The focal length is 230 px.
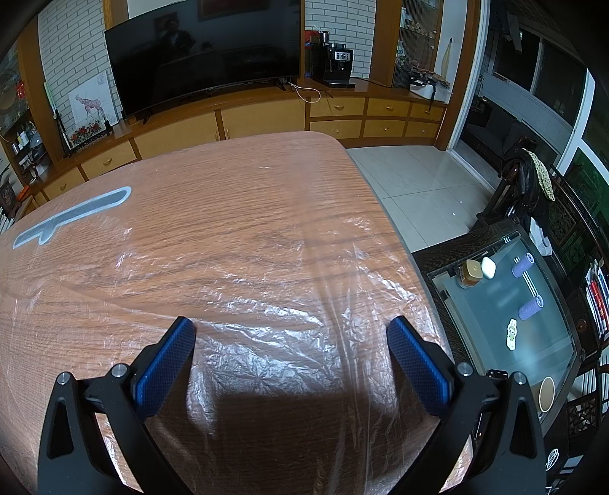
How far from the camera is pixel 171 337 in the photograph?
0.09 meters

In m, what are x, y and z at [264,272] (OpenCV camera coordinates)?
(-0.017, 0.009, 0.134)

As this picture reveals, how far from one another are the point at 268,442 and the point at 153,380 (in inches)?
2.29

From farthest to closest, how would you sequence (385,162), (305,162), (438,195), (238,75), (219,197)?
(385,162), (438,195), (238,75), (305,162), (219,197)

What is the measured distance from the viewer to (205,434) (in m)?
0.08

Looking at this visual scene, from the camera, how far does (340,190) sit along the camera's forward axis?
0.18 meters

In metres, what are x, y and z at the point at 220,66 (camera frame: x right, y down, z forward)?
(-0.460, -1.194, 1.048)

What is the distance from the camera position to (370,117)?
149.1 cm

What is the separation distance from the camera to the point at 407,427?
0.268ft

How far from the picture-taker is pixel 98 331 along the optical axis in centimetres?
10.7

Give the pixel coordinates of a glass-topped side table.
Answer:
[514,305]

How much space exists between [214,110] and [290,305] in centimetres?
145.9

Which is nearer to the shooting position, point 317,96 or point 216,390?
point 216,390

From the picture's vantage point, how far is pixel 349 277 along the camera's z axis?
0.13 metres

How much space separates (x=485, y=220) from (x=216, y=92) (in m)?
1.93

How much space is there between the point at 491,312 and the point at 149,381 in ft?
2.04

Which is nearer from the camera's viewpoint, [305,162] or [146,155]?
[305,162]

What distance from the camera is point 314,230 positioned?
0.500 ft
